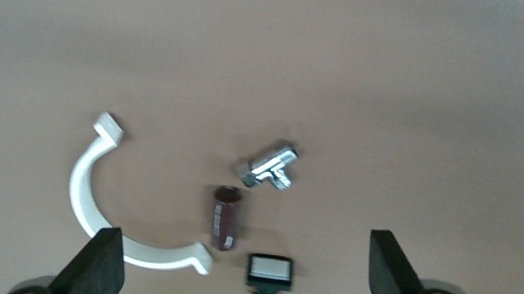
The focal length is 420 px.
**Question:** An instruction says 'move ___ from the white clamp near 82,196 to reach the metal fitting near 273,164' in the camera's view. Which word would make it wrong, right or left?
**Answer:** Left.

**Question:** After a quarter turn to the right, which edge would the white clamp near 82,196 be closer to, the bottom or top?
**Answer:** Top.

